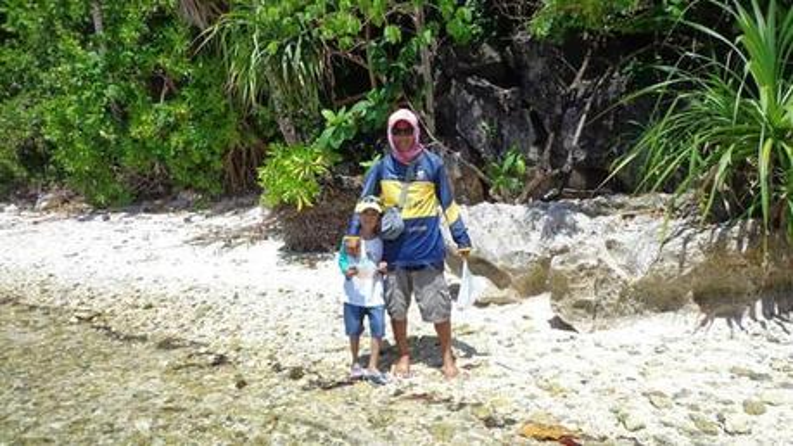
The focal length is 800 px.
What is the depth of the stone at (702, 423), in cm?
372.4
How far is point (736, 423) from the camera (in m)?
3.69
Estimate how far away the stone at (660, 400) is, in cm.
399.2
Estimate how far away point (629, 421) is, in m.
3.81
